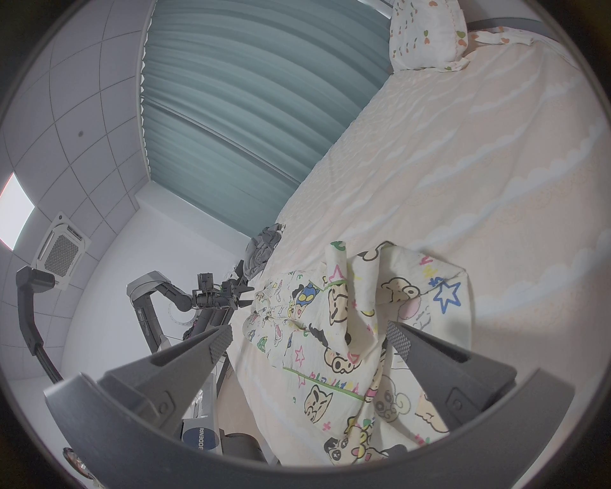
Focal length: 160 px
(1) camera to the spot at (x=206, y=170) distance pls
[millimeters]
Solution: 1873 millimeters.
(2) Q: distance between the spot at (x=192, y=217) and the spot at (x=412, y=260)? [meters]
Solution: 3.211 meters.
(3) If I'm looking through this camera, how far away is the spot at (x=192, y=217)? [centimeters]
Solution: 252.7 centimeters.
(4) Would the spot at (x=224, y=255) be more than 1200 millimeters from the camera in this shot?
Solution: Yep.
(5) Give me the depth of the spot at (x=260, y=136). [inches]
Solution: 55.8 inches.
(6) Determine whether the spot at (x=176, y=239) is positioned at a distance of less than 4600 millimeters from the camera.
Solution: Yep.
